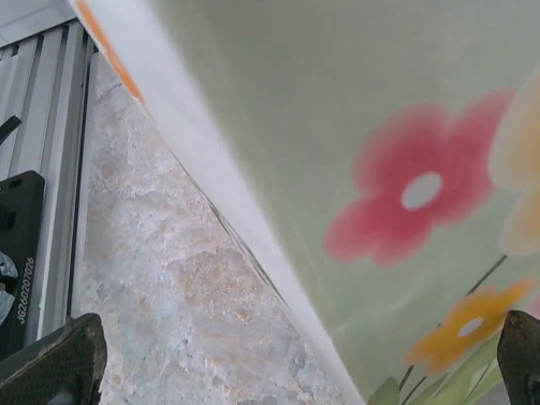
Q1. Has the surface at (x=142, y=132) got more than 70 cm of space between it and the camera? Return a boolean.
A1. false

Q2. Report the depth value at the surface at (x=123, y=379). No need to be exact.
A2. 23 cm

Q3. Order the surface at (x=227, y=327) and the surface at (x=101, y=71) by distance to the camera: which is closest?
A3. the surface at (x=227, y=327)

